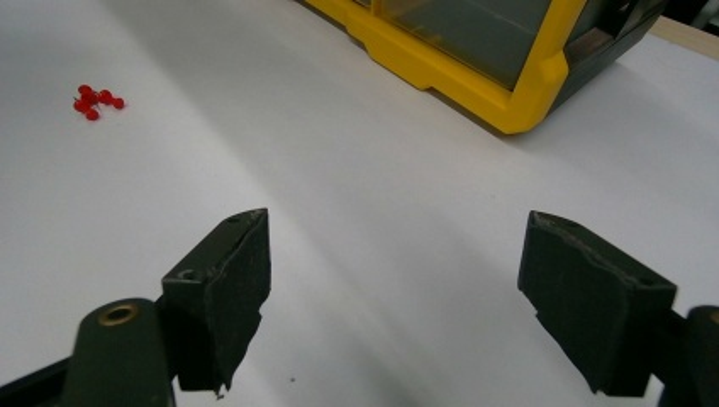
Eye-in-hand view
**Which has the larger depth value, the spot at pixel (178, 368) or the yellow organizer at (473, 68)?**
The yellow organizer at (473, 68).

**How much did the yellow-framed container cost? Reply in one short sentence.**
The photo doesn't show what it cost, so I can't tell.

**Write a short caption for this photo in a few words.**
Gripper over a white tabletop

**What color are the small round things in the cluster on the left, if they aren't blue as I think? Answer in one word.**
Red

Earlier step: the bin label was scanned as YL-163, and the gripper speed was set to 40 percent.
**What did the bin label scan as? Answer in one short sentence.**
The bin label was scanned as YL-163.

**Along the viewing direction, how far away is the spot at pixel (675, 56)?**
28.5cm.

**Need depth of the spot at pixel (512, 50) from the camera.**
19.8cm.

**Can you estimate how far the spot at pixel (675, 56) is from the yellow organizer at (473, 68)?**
19.0cm.

